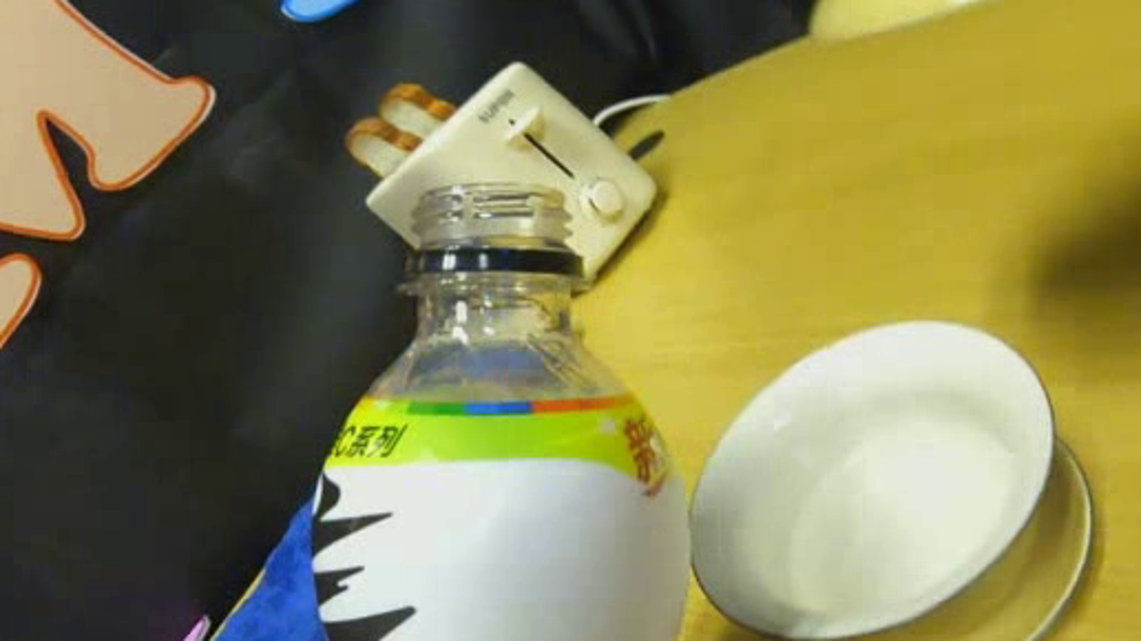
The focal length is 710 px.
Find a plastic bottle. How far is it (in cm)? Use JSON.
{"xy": [503, 489], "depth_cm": 9.0}
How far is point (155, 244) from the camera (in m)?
0.603
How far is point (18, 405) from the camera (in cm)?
56.9
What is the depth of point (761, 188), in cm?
42.9
